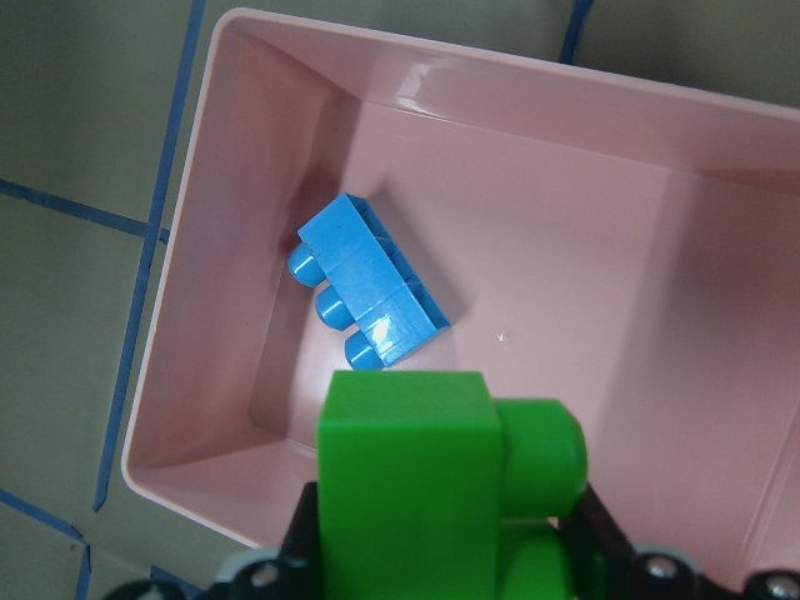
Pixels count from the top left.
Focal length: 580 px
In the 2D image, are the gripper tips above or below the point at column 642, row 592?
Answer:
Above
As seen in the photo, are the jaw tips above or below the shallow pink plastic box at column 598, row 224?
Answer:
Below
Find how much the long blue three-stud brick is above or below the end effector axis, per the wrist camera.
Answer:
Up 43 mm
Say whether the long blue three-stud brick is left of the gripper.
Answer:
Yes
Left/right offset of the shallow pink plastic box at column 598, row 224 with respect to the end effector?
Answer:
Right 94 mm
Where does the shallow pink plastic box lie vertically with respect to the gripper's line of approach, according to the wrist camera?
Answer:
Up 81 mm
